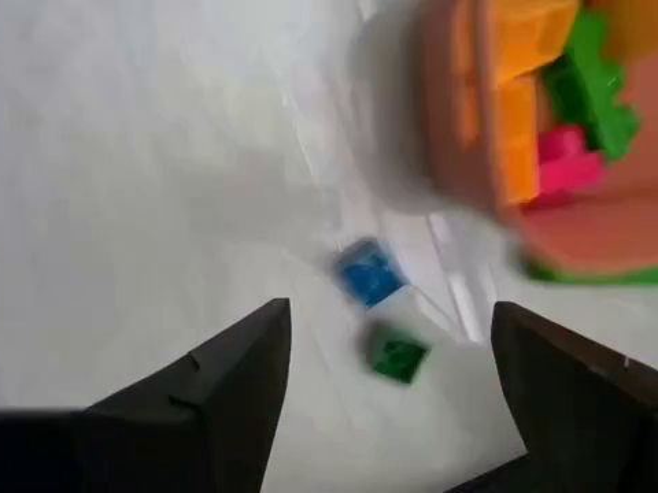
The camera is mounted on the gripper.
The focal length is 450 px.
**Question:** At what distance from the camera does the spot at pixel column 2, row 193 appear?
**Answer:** 25.6 cm

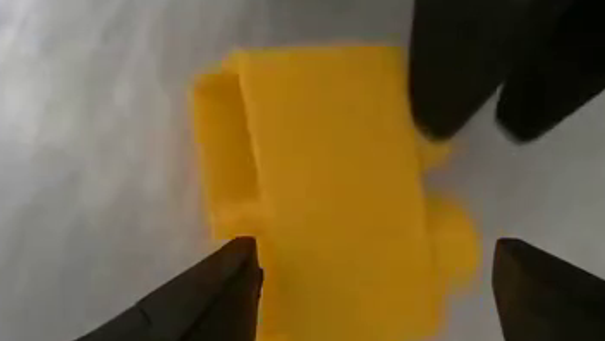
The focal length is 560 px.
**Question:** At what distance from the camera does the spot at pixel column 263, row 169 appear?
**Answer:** 11.0 cm

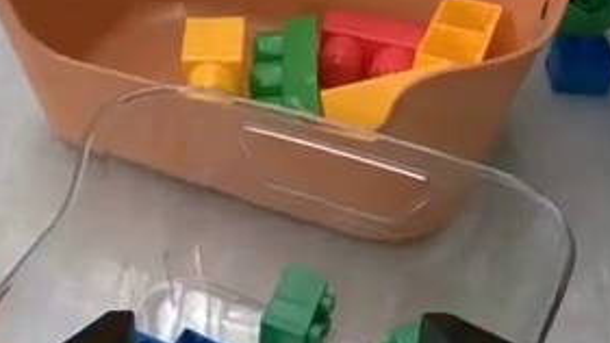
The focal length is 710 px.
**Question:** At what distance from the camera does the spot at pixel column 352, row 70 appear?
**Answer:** 44.3 cm

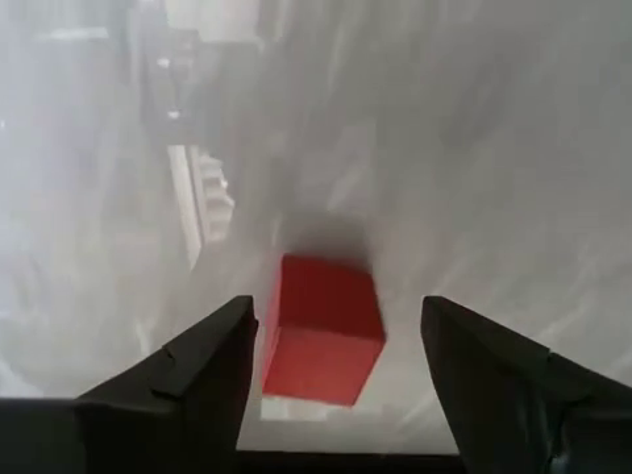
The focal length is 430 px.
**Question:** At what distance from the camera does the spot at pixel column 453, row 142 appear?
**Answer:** 11.8 cm

